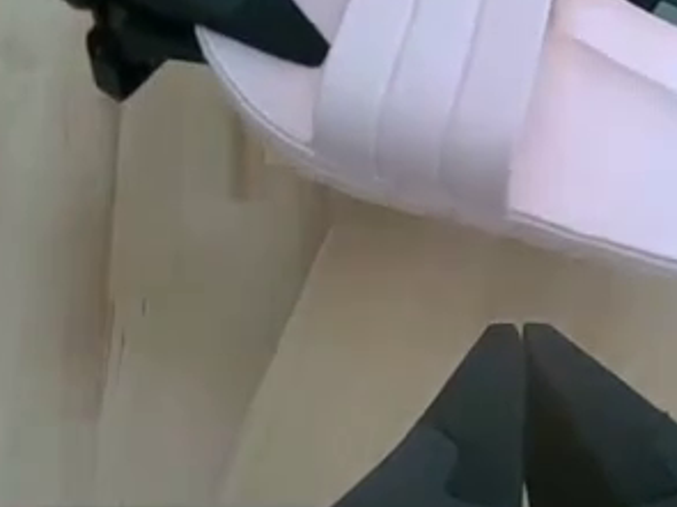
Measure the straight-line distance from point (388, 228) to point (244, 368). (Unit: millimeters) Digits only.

159

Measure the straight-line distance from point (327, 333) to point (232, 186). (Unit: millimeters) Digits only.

215

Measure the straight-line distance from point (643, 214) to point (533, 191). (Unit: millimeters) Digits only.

44

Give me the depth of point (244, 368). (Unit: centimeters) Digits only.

45.8

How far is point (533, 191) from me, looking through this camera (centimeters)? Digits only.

26.8

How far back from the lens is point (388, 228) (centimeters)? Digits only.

34.4

